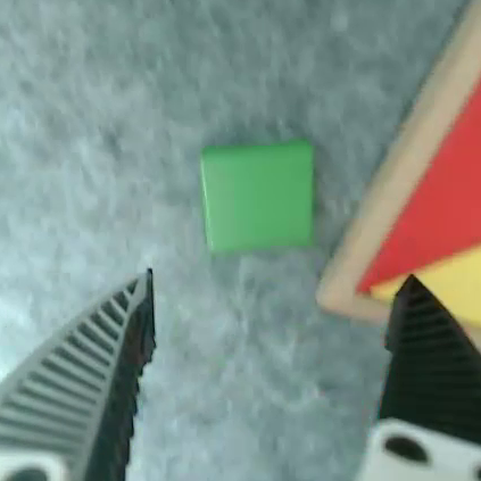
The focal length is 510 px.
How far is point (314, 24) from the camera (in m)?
0.14
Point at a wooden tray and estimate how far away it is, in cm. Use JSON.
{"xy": [419, 127], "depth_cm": 14.9}
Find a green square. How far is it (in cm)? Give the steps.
Pixel: (258, 195)
Edge pixels: (202, 200), (313, 193)
Size in the image = √((313 − 202)² + (200 − 193)²) = 111 px
Physical size ≈ 3.4 cm
Depth = focal length × physical size / size in the image = 510 × 3.4 / 111 = 15.6 cm
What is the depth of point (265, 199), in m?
0.16
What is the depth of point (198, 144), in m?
0.16
